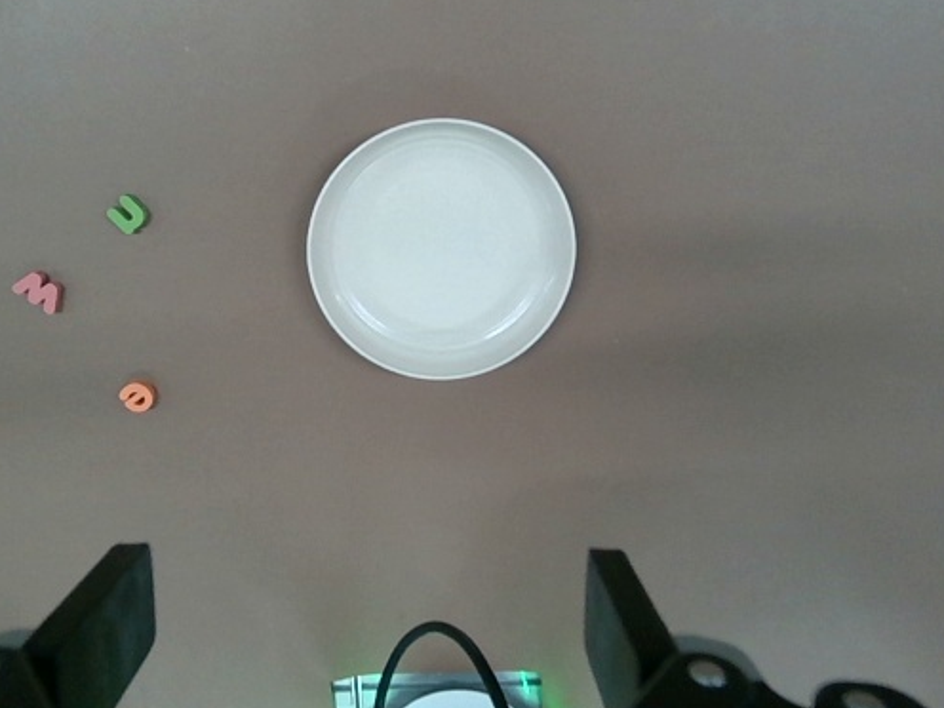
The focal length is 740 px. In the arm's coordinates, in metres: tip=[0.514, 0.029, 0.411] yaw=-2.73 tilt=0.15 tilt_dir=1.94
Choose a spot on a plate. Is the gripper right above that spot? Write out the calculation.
Plate: pixel (440, 238)
Going straight down, the gripper lands at: (408, 232)
Gap right in the image ≈ 0.024 m
Gap up in the image ≈ -0.005 m
Image right, in the arm's axes = (cos(yaw), sin(yaw)) = (cos(-2.73), sin(-2.73)) = (-0.916, -0.400)
Image up, in the arm's axes = (-sin(yaw), cos(yaw)) = (0.400, -0.916)
Move = gap right * image right + gap up * image up = 0.024 * (-0.916, -0.400) + (-0.005) * (0.400, -0.916) = (-0.024, -0.005) m
Target = tip + move = (0.514, 0.029) + (-0.024, -0.005) = (0.490, 0.024) m
Length of the move = sqrt((-0.024)^2 + (-0.005)^2) = 0.025 m
Lined up (within 0.02 m)? 0.025 >= 0.02, so no
